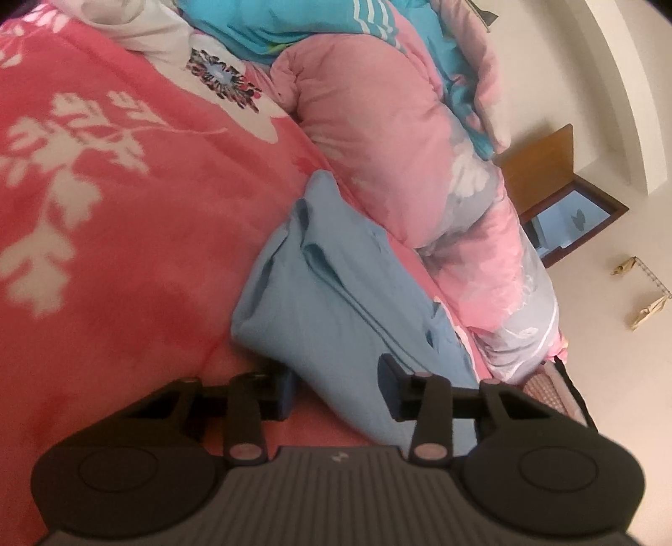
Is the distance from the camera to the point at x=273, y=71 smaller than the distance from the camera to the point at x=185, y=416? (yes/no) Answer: no
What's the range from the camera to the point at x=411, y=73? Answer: 38.3 centimeters or so.
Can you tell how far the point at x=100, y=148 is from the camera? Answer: Somewhere near 10.3 centimeters.
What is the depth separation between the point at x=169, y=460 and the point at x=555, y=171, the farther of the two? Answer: The point at x=555, y=171 is 208.2 centimeters farther back.
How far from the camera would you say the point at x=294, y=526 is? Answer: The camera is 3.8 centimeters from the point at x=294, y=526.
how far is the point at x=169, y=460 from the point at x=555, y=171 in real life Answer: The distance is about 304.8 centimeters.
